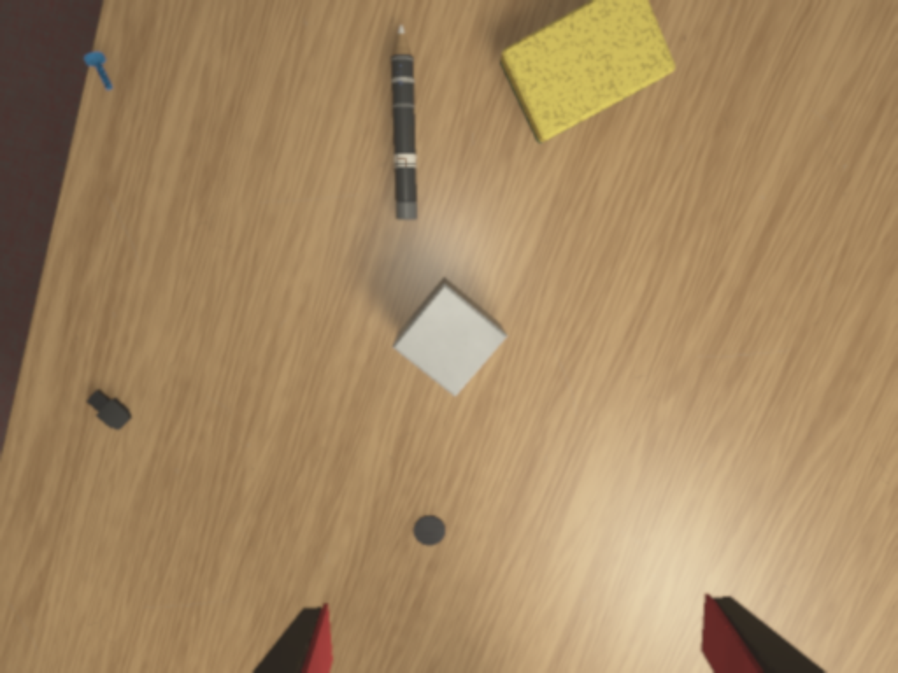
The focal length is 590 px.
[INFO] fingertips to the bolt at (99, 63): 16.7 inches
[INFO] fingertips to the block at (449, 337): 10.6 inches
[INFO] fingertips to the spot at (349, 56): 14.7 inches
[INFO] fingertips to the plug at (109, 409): 16.0 inches
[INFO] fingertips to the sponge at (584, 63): 13.7 inches
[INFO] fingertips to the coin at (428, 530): 14.1 inches
